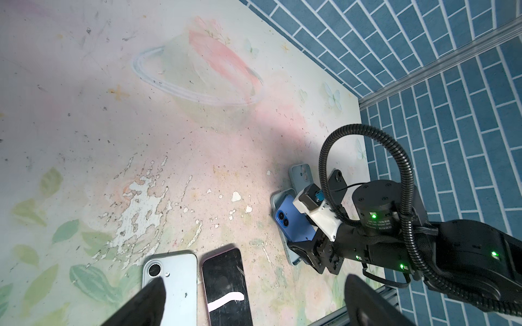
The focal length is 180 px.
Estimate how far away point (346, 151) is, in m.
0.657
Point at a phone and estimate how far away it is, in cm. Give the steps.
Location: (221, 267)
Edge pixels: (204, 293), (246, 286)
Size in pixels = √((246 − 204)² + (293 − 286)²) = 43 px
True size ≈ 7.2 cm
Distance from the camera = focal length × true size ÷ size in pixels = 180 × 7.2 ÷ 43 = 30.1 cm
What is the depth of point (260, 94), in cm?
43.4
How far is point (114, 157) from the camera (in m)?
0.243
